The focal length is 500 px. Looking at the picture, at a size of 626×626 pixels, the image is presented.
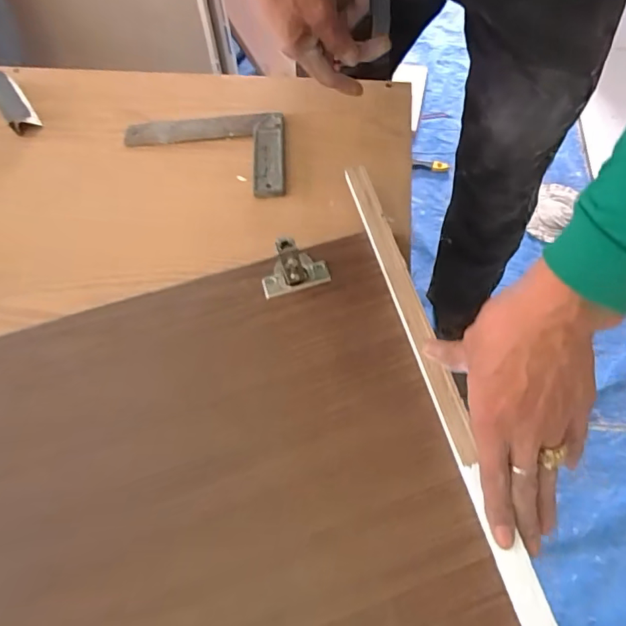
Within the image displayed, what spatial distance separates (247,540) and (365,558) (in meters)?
0.088

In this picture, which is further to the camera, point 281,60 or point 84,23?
point 281,60

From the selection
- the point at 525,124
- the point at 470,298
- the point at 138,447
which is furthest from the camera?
the point at 470,298

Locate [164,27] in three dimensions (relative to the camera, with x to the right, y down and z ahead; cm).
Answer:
(-31.2, -62.9, 111.4)

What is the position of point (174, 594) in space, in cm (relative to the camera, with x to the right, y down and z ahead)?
(-8.8, 19.2, 39.6)

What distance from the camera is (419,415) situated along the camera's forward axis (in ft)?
1.394

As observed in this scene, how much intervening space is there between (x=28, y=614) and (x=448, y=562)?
0.954 ft

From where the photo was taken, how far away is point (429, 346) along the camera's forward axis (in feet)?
1.394

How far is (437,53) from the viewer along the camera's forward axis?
4.865 ft

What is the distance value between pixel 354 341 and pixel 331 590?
0.617 feet

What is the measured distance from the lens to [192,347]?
0.478 m

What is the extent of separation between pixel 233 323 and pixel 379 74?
45.2cm

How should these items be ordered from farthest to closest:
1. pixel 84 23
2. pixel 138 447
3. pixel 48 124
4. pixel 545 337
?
pixel 84 23
pixel 48 124
pixel 138 447
pixel 545 337

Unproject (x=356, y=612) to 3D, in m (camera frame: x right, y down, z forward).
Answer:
(0.037, 0.208, 0.379)

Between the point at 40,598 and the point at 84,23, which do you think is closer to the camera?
the point at 40,598

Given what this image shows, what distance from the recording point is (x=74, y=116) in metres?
0.671

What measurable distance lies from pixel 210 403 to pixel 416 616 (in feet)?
0.743

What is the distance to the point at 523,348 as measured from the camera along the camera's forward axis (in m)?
0.311

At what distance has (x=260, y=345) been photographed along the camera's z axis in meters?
0.470

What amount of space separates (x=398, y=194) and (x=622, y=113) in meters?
1.043

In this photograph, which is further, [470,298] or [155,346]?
[470,298]

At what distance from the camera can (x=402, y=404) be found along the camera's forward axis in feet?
1.416

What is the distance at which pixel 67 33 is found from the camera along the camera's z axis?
108.2cm
